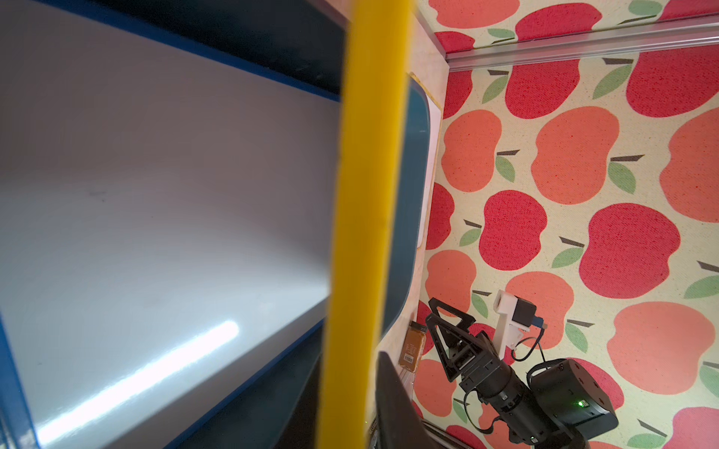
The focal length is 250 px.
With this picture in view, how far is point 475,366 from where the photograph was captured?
32.0 centimetres

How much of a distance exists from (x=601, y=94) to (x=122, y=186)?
0.734 meters

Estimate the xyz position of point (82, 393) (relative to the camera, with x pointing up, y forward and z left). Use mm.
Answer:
(-68, 105, 114)

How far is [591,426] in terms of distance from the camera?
287mm

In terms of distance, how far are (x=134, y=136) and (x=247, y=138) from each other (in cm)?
5.5

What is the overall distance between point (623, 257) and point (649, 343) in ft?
0.563

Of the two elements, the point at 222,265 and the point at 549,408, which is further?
the point at 549,408

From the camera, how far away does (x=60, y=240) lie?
9.2 centimetres

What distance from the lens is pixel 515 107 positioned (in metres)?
0.571

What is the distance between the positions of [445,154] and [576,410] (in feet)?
1.721

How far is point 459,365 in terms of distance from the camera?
1.090 feet

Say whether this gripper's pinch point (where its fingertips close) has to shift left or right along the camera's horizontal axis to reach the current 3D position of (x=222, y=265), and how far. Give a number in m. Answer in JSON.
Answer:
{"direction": "left", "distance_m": 0.079}

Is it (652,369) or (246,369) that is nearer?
(246,369)

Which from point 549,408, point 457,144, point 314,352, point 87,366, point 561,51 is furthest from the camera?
point 457,144

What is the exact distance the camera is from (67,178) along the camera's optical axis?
0.090 m

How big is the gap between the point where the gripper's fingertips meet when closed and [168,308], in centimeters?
10.1

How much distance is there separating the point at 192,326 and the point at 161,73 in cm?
11.9

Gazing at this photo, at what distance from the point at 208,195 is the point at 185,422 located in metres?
0.125

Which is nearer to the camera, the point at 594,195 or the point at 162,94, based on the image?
the point at 162,94

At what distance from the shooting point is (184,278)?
131 millimetres

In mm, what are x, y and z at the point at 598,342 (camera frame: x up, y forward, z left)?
(-254, 555, -536)

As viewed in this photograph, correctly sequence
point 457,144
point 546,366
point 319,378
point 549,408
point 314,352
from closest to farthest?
point 319,378 → point 314,352 → point 549,408 → point 546,366 → point 457,144

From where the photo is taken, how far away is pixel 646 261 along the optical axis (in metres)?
0.496

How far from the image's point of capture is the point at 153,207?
114 mm

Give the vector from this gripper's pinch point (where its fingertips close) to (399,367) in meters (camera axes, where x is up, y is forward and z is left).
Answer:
(-0.297, 0.538, -0.109)

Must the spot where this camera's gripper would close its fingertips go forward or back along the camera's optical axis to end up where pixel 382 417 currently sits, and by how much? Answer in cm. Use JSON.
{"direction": "back", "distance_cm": 2.8}

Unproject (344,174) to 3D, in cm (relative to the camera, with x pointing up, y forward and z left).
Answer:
(0.8, 4.9, 0.2)
